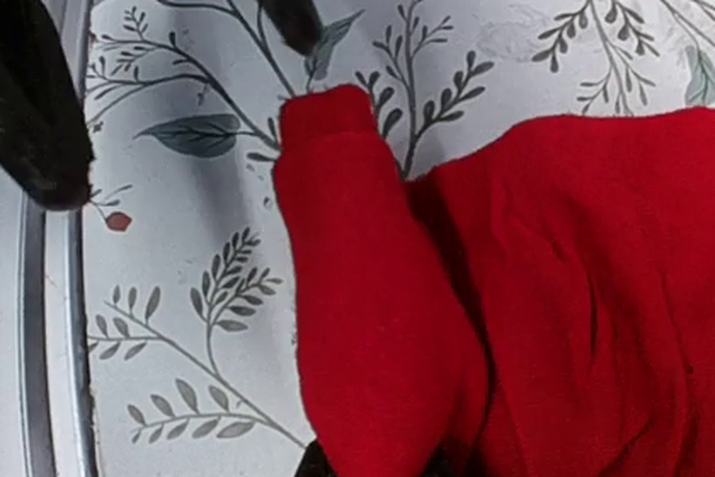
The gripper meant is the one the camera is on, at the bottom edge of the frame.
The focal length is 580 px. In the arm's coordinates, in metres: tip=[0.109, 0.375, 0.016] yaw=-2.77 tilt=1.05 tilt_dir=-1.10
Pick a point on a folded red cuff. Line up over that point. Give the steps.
Folded red cuff: at (375, 305)
Going straight down, the gripper lands at: (376, 461)
Offset right in the image ≈ 0.004 m
Offset up in the image ≈ 0.020 m
Image right, in the arm's axes = (cos(yaw), sin(yaw)) = (cos(-2.77), sin(-2.77)) = (-0.932, -0.363)
Image up, in the arm's axes = (-sin(yaw), cos(yaw)) = (0.363, -0.932)
Move = offset right * image right + offset up * image up = 0.004 * (-0.932, -0.363) + 0.020 * (0.363, -0.932) = (0.004, -0.020) m
New position = tip + move = (0.109, 0.375) + (0.004, -0.020) = (0.113, 0.355) m
Distance to move = sqrt(0.004^2 + (-0.020)^2) = 0.02040 m
Lined up already (within 0.02 m)? 0.02040 >= 0.02, so no
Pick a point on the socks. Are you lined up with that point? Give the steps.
Socks: at (673, 273)
Going straight down, the gripper lands at: (376, 461)
Offset right in the image ≈ 0.060 m
Offset up in the image ≈ 0.029 m
Image right, in the arm's axes = (cos(yaw), sin(yaw)) = (cos(-2.77), sin(-2.77)) = (-0.932, -0.363)
Image up, in the arm's axes = (-sin(yaw), cos(yaw)) = (0.363, -0.932)
Move = offset right * image right + offset up * image up = 0.060 * (-0.932, -0.363) + 0.029 * (0.363, -0.932) = (-0.045, -0.049) m
New position = tip + move = (0.109, 0.375) + (-0.045, -0.049) = (0.064, 0.326) m
Distance to move = sqrt((-0.045)^2 + (-0.049)^2) = 0.067 m
Lined up (within 0.02 m)? 0.067 >= 0.02, so no
